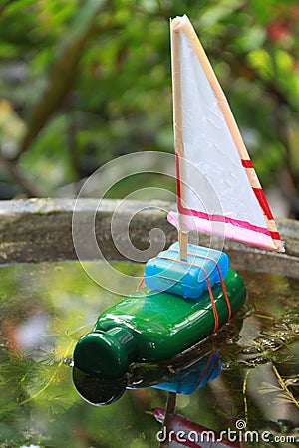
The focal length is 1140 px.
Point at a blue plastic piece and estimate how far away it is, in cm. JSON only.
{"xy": [185, 271], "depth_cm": 81.5}
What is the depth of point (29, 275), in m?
0.95
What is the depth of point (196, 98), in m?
0.78
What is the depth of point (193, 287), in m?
0.81
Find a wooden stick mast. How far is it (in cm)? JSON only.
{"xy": [178, 126], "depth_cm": 79.0}
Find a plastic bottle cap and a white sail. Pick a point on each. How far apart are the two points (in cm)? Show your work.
Plastic bottle cap: pixel (104, 353), depth ~ 75.4 cm
White sail: pixel (212, 153), depth ~ 79.3 cm
Offset across the image ~ 15.4 cm
Depth offset = 79.3 - 75.4 = 3.9 cm
Distance = sqrt(offset across the image**2 + depth offset**2) = sqrt(15.4**2 + 3.9**2) = 15.9 cm
